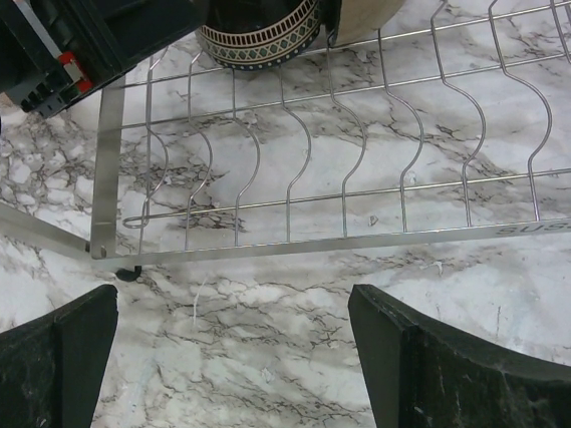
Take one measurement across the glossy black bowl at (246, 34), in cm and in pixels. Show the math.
True span ~ 9.1 cm
Edge pixels: (197, 35), (317, 35)
Span in the image = 317 - 197 = 120 px
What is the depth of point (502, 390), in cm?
6.2
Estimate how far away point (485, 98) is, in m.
0.309
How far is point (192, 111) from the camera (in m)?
0.376
